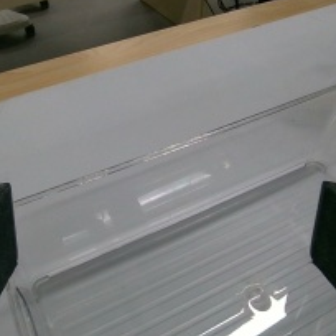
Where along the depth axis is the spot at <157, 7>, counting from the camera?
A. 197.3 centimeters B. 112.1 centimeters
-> A
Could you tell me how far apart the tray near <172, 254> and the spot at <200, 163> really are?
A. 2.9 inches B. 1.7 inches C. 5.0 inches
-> A
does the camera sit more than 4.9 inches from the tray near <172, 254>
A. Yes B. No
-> A
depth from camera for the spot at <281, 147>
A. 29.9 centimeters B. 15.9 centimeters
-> A
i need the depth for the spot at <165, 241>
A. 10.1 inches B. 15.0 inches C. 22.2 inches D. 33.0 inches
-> A
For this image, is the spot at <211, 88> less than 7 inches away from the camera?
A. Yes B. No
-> B
